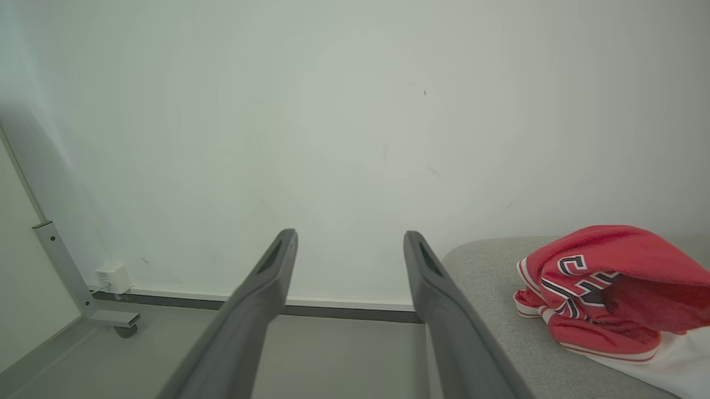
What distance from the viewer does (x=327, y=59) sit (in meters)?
0.538

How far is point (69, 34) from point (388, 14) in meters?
0.779

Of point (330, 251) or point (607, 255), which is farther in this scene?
point (330, 251)

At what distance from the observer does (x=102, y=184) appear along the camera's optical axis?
0.776 m

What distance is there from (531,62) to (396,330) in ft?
2.250

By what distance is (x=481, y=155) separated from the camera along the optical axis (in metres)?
0.556

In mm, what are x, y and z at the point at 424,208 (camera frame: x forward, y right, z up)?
(626, 166, 31)

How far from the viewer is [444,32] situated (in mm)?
482

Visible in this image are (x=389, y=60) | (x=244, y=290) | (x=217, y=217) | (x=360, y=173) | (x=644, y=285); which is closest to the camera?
(x=244, y=290)

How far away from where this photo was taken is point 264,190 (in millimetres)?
685

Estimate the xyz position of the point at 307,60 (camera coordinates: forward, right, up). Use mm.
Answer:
(546, -93, 331)

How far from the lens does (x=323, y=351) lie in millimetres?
710

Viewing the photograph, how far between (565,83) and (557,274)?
43.7cm

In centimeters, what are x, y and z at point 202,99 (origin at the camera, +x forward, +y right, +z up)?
(61.9, -35.0, 28.5)

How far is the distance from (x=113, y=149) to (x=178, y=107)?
10.31 inches

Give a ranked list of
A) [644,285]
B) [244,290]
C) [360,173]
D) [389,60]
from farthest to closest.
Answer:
[360,173], [389,60], [644,285], [244,290]

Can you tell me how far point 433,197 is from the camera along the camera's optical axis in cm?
61.1

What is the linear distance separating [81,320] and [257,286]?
111.0 cm

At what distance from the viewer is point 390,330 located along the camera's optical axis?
754 millimetres

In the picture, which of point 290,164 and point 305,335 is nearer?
point 290,164

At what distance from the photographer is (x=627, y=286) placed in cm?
21.2

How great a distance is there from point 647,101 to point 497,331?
533 mm

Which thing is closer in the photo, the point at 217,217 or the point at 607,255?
the point at 607,255
